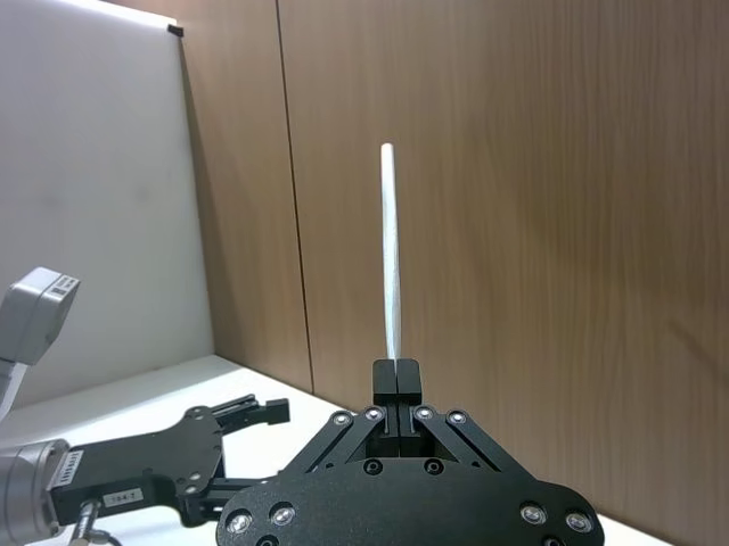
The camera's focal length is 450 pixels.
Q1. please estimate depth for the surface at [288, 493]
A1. approx. 10.6 cm

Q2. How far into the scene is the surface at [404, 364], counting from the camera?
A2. approx. 16.4 cm

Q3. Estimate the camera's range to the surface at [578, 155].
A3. approx. 36.0 cm

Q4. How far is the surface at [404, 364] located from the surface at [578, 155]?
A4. approx. 28.1 cm

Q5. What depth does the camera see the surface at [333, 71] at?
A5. approx. 55.5 cm

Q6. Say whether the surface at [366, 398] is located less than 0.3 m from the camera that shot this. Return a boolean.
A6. false

